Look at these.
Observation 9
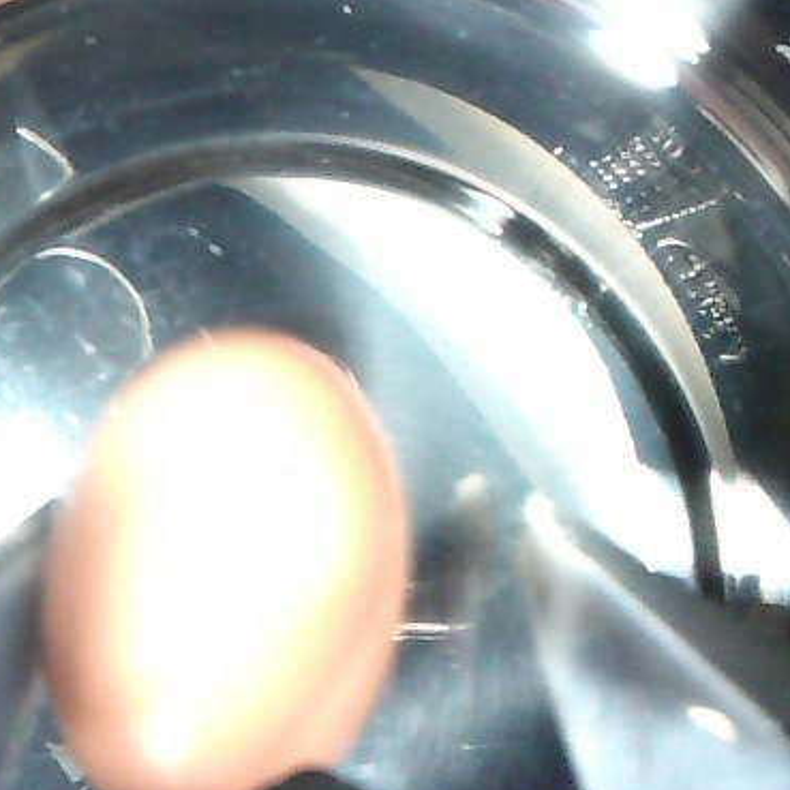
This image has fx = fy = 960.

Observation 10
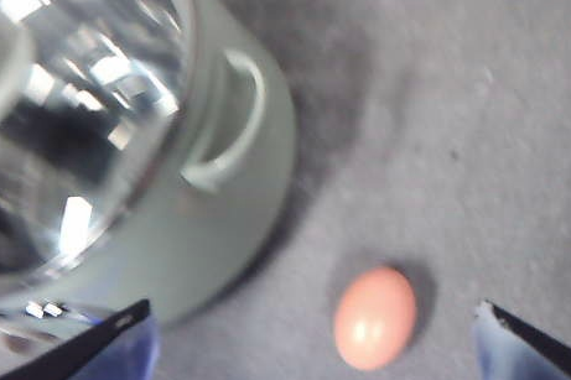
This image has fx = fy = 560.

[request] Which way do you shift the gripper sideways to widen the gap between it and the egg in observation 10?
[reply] left
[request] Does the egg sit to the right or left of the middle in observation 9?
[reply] left
